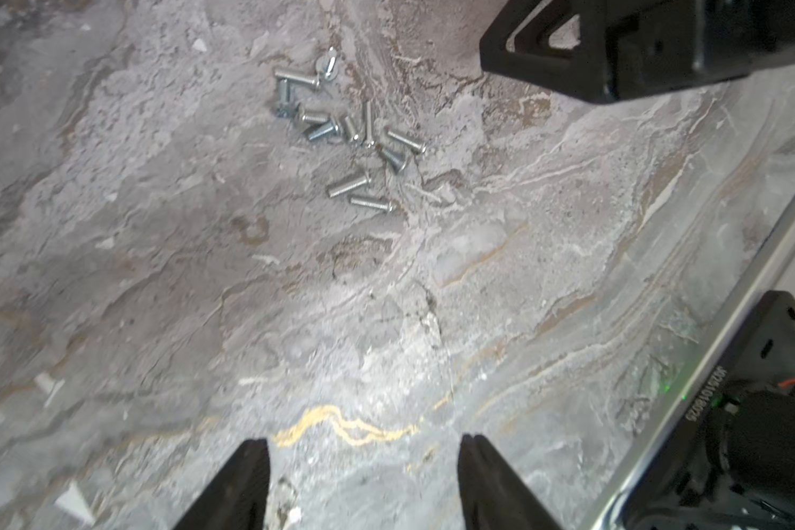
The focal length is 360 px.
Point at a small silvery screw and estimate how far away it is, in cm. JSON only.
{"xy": [416, 144], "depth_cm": 18.4}
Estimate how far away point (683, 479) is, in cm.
22.6
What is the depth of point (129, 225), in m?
0.154
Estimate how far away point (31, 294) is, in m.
0.145
